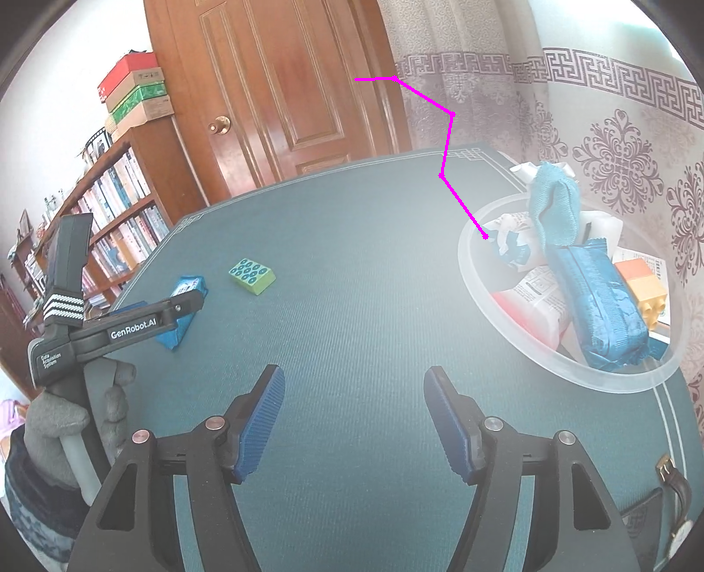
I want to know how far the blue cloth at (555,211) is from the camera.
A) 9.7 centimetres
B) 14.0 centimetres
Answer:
B)
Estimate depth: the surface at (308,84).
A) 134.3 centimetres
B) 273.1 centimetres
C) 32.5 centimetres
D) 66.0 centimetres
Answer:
D)
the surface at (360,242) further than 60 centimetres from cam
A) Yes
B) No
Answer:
B)
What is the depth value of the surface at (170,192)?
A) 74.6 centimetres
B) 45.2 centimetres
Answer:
A)
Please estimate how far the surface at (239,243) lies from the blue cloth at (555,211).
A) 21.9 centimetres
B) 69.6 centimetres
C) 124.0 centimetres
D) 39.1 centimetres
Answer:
D)
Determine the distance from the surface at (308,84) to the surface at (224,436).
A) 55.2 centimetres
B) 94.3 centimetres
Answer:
B)
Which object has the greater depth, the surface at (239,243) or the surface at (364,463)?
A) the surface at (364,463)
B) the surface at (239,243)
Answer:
B)
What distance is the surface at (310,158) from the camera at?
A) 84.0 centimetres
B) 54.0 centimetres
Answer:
A)
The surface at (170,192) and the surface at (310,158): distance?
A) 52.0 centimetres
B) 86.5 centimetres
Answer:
A)
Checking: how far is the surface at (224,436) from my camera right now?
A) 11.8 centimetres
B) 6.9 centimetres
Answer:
B)
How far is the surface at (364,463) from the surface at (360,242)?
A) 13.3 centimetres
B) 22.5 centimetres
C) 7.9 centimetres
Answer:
B)
